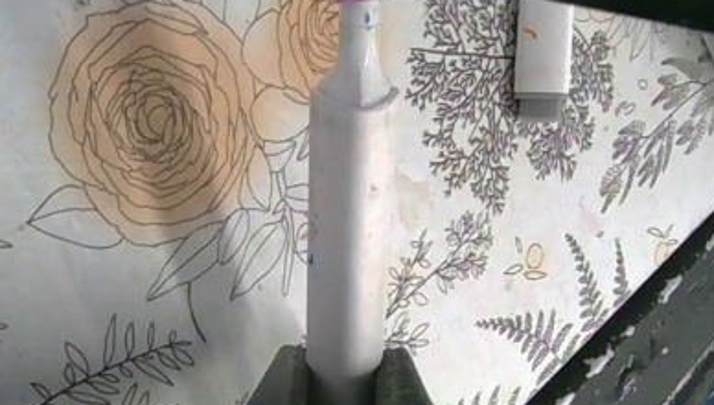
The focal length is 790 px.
depth of the point at x=208, y=196 = 5.7 inches
the point at x=359, y=188 range from camera = 4.4 inches
nearest to cam (the point at x=505, y=264|the point at x=140, y=183) = the point at x=140, y=183
camera depth of the point at x=13, y=83 = 4.8 inches
the point at x=497, y=19 depth (from camera) = 7.8 inches
range to the point at x=170, y=313 = 5.6 inches
straight-line distance the point at x=170, y=313 to the point at x=208, y=196 = 0.9 inches
distance the point at x=505, y=264 to the point at x=497, y=19 = 2.4 inches
